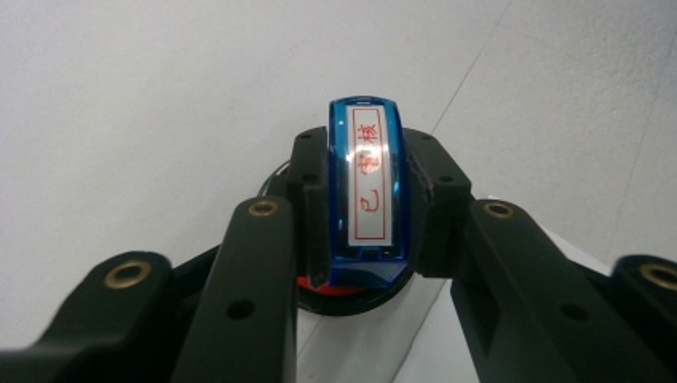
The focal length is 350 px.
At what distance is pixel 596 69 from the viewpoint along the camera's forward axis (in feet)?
0.623

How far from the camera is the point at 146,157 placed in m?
0.157

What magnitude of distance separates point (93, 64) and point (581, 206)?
9.76 inches

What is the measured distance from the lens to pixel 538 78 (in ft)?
0.608

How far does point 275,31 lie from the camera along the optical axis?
0.623 ft

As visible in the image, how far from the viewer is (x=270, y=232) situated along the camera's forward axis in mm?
72

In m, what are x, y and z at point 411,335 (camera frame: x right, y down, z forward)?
(0.028, 0.055, 0.133)

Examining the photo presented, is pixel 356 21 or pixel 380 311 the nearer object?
pixel 380 311

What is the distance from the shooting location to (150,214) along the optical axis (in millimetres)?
147

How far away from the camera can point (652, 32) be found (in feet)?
0.665

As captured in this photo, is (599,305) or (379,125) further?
(379,125)

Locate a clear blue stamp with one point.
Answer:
(366, 195)

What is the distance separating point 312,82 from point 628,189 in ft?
0.526

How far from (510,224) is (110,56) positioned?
0.663ft

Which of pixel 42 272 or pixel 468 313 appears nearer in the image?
pixel 468 313

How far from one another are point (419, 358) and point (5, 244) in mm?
170

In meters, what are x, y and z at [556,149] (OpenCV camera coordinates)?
(0.107, -0.021, 0.168)

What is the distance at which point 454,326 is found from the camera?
13.4cm
